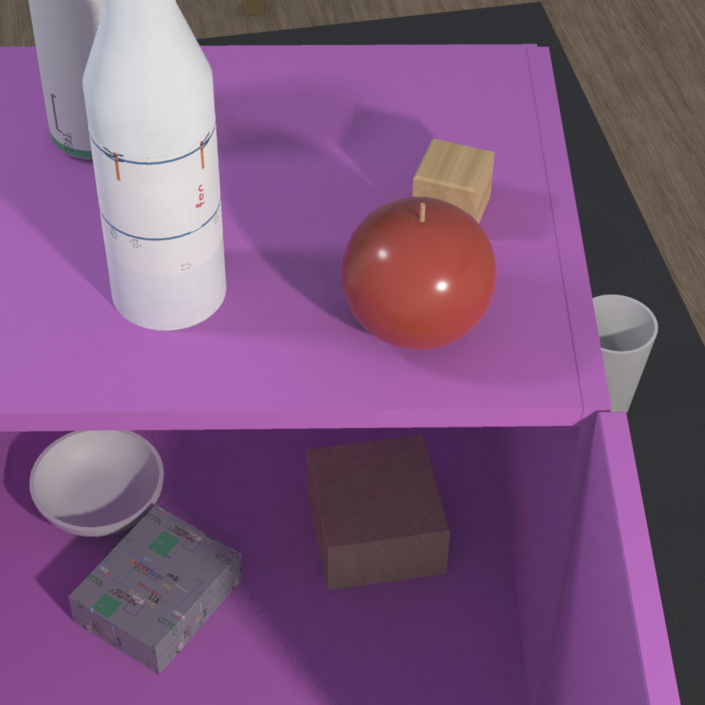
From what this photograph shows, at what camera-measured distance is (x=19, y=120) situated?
0.945 metres

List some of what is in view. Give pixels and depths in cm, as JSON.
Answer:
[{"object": "cube", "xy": [456, 176], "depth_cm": 86.1}]

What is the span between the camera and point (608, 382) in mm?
1522

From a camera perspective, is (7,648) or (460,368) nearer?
(460,368)

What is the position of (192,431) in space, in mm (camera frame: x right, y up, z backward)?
(-115, -57, -1164)

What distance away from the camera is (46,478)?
111.5cm

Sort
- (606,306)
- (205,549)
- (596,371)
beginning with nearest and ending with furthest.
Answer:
(596,371) → (205,549) → (606,306)

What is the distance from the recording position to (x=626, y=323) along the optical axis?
1.552 m

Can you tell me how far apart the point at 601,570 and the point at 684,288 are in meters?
2.134

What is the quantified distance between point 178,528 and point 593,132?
0.973 m

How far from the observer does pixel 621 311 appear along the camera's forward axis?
154.5cm

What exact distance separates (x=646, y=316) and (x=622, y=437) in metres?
0.761

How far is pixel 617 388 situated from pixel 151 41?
90.0 cm

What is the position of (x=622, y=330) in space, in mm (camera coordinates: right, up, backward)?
(260, 21, -1559)

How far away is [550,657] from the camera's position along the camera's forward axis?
963mm

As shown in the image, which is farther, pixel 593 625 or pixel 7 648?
pixel 7 648

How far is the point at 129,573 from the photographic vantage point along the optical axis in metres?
1.042

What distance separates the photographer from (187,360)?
0.817 metres
